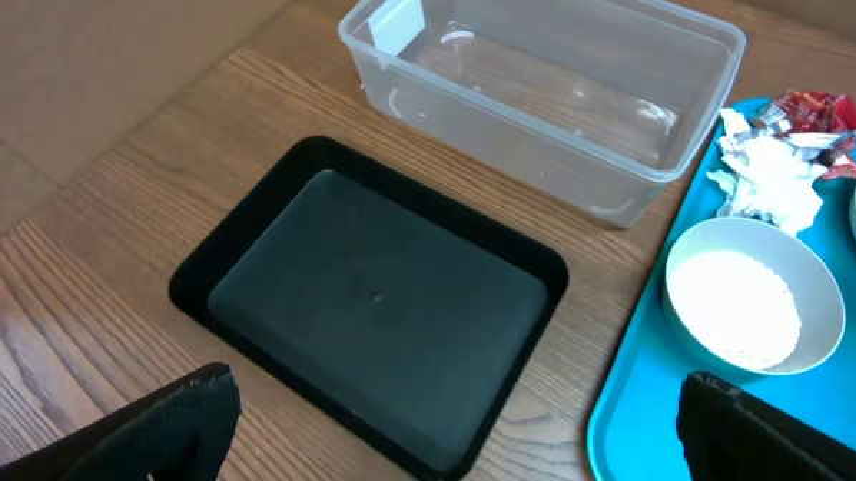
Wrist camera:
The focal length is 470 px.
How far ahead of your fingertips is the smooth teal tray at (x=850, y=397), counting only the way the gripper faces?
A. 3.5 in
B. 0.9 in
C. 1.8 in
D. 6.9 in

D.

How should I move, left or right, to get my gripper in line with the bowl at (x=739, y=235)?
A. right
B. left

A.

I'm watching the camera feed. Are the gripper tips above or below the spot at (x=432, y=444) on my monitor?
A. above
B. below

A.

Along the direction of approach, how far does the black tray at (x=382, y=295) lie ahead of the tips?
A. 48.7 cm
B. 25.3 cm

B.

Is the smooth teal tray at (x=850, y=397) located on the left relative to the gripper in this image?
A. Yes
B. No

B.

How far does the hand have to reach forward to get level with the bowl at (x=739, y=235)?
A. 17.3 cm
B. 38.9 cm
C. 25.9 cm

C.

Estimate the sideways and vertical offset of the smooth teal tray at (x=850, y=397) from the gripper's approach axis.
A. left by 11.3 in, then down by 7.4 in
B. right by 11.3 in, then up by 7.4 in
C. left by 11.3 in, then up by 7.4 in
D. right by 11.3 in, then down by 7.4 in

D.

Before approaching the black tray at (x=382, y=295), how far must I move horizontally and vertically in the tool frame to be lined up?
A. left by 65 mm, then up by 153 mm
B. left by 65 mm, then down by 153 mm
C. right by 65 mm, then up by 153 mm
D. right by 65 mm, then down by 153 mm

B.

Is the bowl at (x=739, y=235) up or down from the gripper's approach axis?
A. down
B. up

A.

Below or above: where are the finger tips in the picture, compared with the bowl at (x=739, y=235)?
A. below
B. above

A.

